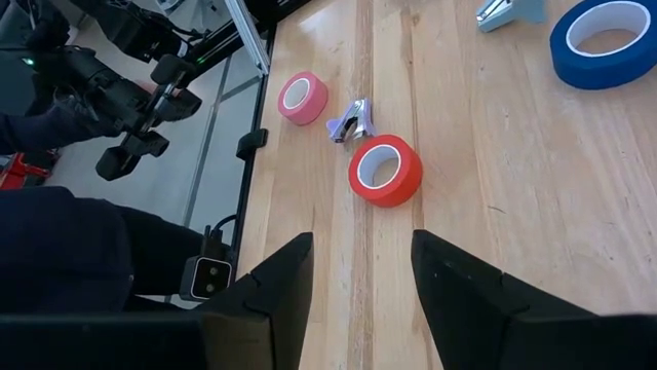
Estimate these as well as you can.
farther from the fingertips — the pink roll at column 303, row 98 or the lavender staple remover?
the pink roll

Seen in this image, does the gripper lie right or left of the red roll at column 385, row 170?
left

In the image, to move the red roll at column 385, row 170 to the pink roll at column 303, row 98, is the direction down or up?
up

